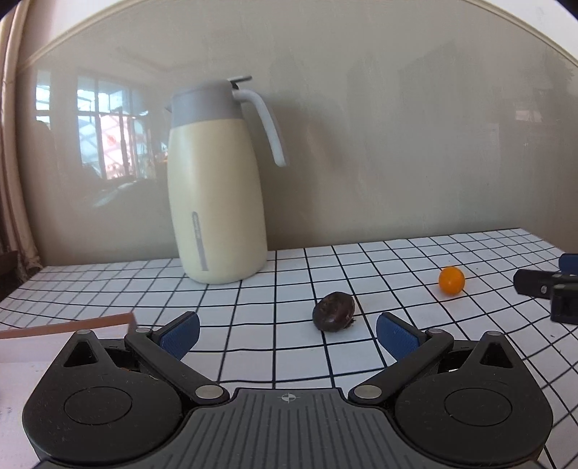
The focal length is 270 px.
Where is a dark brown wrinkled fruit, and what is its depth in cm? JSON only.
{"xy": [334, 311], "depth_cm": 24.6}
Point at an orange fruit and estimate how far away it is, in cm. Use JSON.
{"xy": [452, 280], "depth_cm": 27.3}
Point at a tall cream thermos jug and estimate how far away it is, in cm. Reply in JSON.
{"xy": [215, 199], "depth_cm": 31.8}
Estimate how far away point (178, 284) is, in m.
0.365
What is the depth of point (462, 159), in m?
0.437
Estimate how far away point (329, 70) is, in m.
0.383
